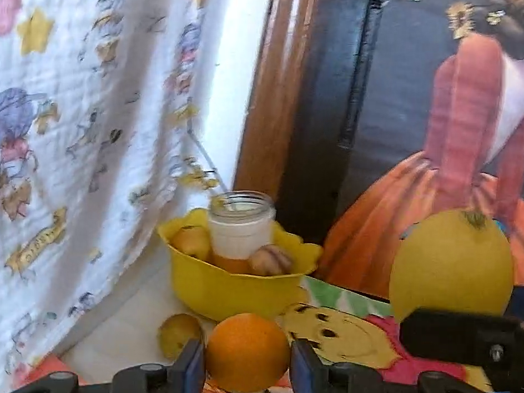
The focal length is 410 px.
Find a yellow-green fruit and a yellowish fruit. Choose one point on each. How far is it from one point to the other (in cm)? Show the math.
Yellow-green fruit: pixel (183, 321), depth ~ 43.3 cm
Yellowish fruit: pixel (192, 238), depth ~ 51.8 cm
Offset in the image plane ~ 9.1 cm
Depth offset = 51.8 - 43.3 = 8.5 cm
Total distance = sqrt(offset in the image plane**2 + depth offset**2) = sqrt(9.1**2 + 8.5**2) = 12.5 cm
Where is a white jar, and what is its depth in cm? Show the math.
Position in the image: (242, 216)
Edge pixels: (208, 225), (272, 225)
Size in the image = 272 - 208 = 64 px
True size ~ 7.7 cm
Depth = focal length * true size / size in the image = 410 * 7.7 / 64 = 49.3 cm
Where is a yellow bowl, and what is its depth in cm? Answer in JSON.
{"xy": [217, 294], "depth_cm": 48.4}
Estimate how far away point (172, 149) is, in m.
0.478
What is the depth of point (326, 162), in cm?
83.1
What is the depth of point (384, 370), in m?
0.489
